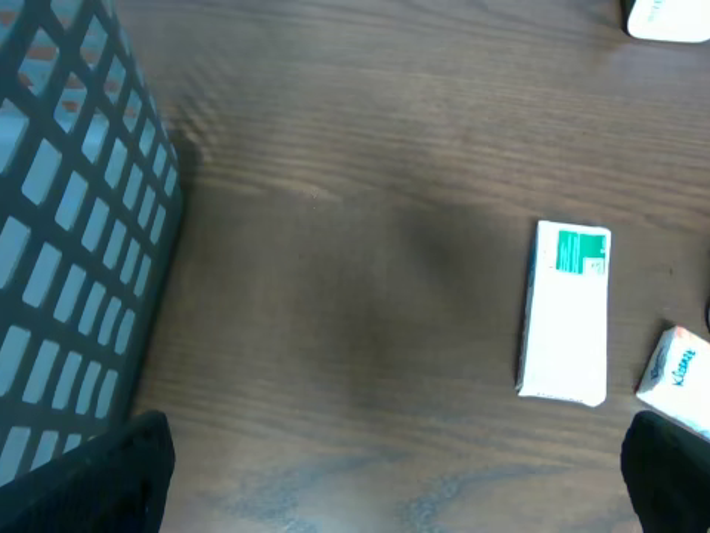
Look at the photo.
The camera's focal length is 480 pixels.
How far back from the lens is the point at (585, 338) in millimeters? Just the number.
298

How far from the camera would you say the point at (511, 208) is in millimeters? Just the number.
367

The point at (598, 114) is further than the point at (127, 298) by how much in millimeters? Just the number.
100

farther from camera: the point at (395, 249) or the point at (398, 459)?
point at (395, 249)

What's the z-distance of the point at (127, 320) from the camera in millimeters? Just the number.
301

